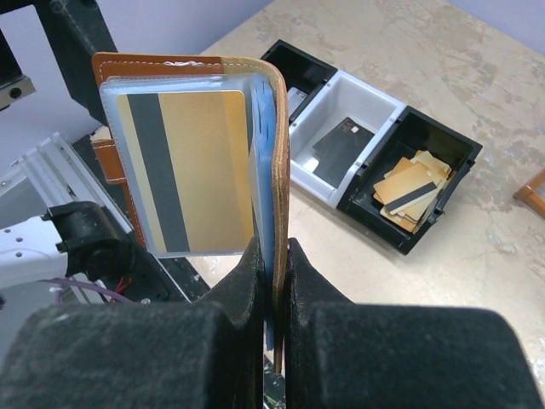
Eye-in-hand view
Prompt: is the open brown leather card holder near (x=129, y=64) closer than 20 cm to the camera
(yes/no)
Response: yes

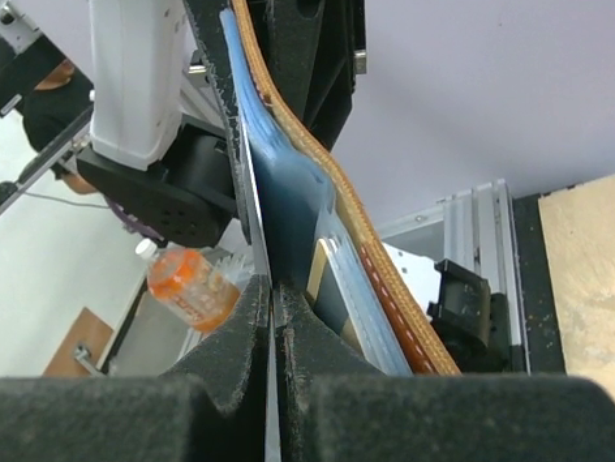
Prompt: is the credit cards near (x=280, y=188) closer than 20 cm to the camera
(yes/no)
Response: yes

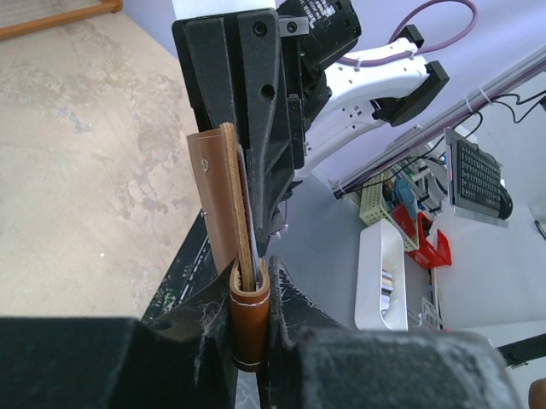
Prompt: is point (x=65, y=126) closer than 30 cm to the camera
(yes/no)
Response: no

